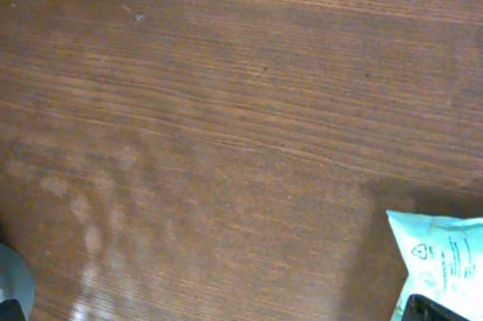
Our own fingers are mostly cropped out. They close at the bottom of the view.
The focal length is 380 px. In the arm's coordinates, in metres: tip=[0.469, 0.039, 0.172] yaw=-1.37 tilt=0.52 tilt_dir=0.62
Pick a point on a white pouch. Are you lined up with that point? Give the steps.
White pouch: pixel (471, 258)
Spot straight below the gripper: (271, 236)
Error right in the picture ≈ 0.113 m
Error up in the picture ≈ -0.004 m
Picture right, in the arm's axes = (cos(yaw), sin(yaw)) = (cos(-1.37), sin(-1.37)) = (0.199, -0.980)
Picture up, in the arm's axes = (-sin(yaw), cos(yaw)) = (0.980, 0.199)
Move = error right * picture right + error up * picture up = 0.113 * (0.199, -0.980) + (-0.004) * (0.980, 0.199) = (0.019, -0.112) m
Target = tip + move = (0.469, 0.039) + (0.019, -0.112) = (0.488, -0.073) m
Length of the move = sqrt(0.019^2 + (-0.112)^2) = 0.114 m
Lined up (within 0.02 m)? 0.114 >= 0.02, so no
